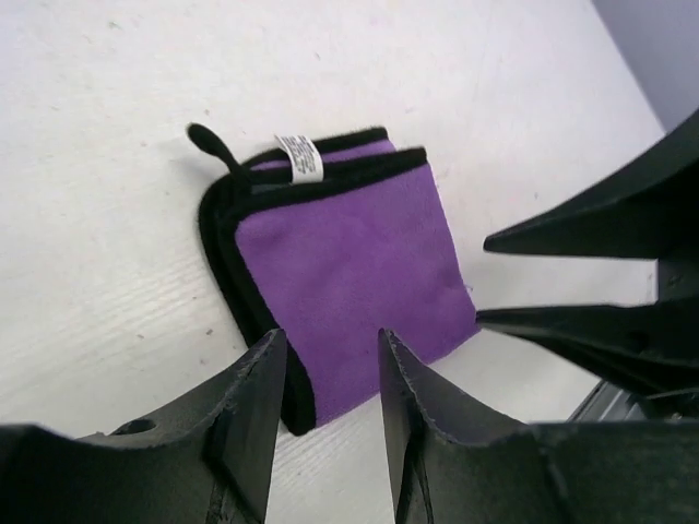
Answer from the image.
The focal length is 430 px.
In the comparison between the spot at (162, 99) and the spot at (668, 102), the closer to the camera is the spot at (162, 99).
The range from the camera to the spot at (551, 317) is 18 centimetres.
The range from the camera to the spot at (289, 462) is 22 centimetres.
Between the spot at (78, 238) and the spot at (627, 297), the nearer to the camera turns out to be the spot at (78, 238).
The scene depth at the spot at (1, 347) is 18 centimetres.
